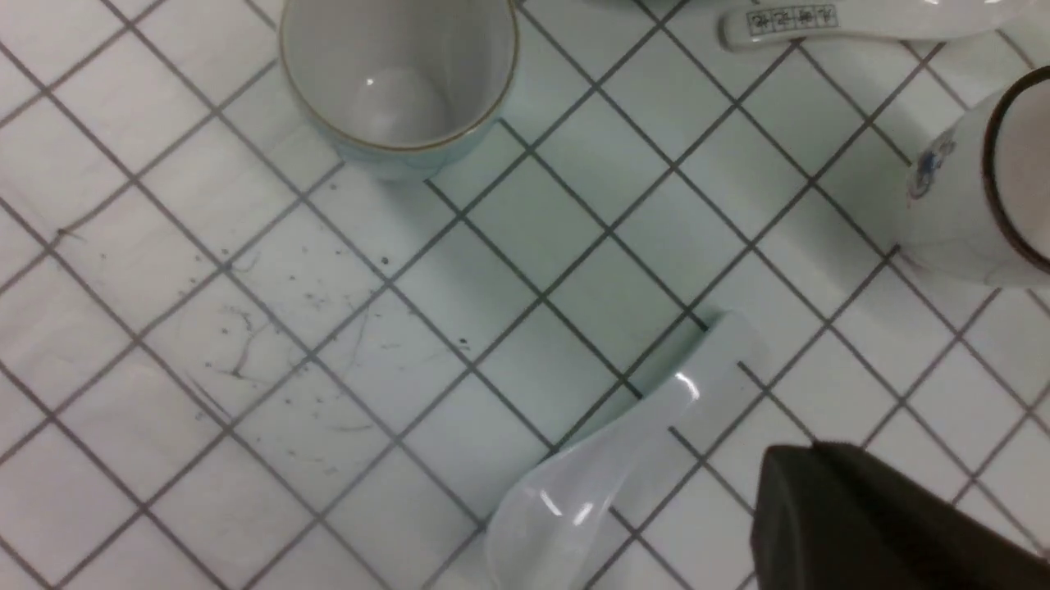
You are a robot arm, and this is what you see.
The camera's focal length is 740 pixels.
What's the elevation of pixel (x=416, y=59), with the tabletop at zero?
It's 0.0 cm up.
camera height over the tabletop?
It's 30.1 cm up.
